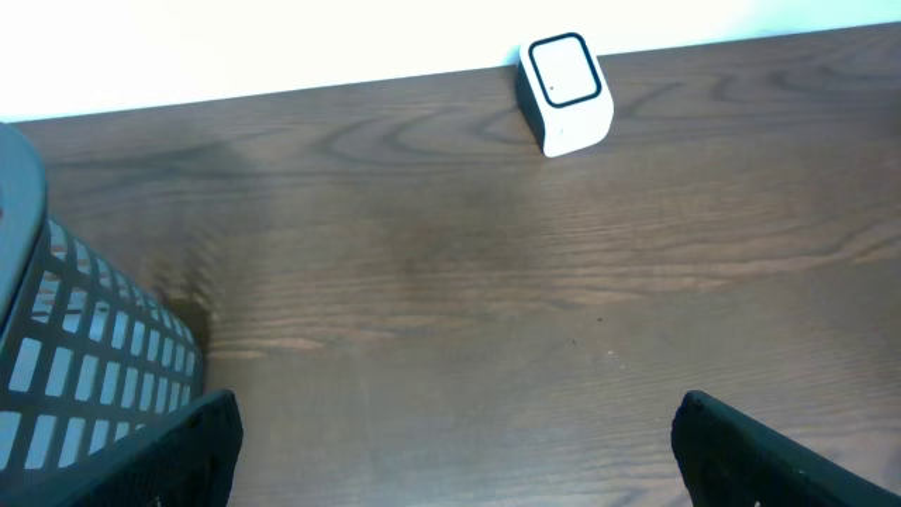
Operator: For the basket at column 102, row 358, what's the left/right correction for the gripper (cm)?
Robot: Left: 22.4 centimetres.
Operator: Tell me how far into the scene the basket at column 102, row 358 sits, measured from the camera. Report lengths in cm.
Robot: 28.8 centimetres.
